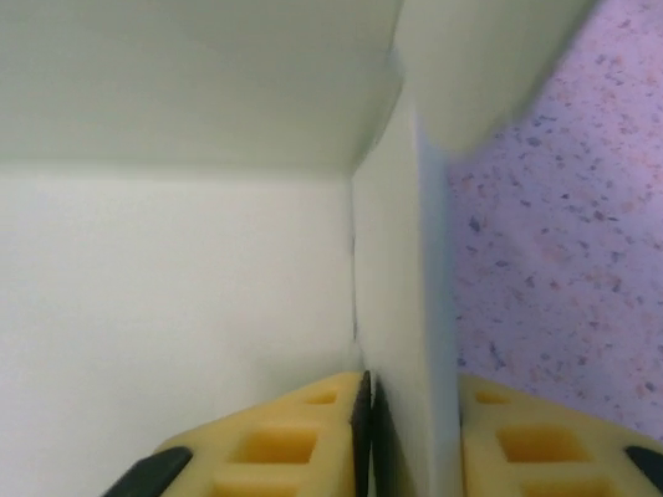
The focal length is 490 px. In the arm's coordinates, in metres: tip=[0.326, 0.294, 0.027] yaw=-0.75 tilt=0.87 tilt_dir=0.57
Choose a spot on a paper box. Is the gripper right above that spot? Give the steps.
Paper box: at (408, 286)
Spot straight below the gripper: (381, 398)
Offset right in the image ≈ -0.007 m (measured in the arm's xy plane; from this camera angle, the point appears right of the landing spot)
Offset up in the image ≈ 0.015 m
Image right, in the arm's axes = (cos(yaw), sin(yaw)) = (cos(-0.75), sin(-0.75)) = (0.732, -0.682)
Image up, in the arm's axes = (-sin(yaw), cos(yaw)) = (0.682, 0.732)
Move = offset right × image right + offset up × image up = -0.007 × (0.732, -0.682) + 0.015 × (0.682, 0.732) = (0.005, 0.016) m
New position = tip + move = (0.326, 0.294) + (0.005, 0.016) = (0.331, 0.310) m
Length of the move = √(0.005² + 0.016²) = 0.017 m
Lined up (within 0.02 m)? 0.017 < 0.02, so yes
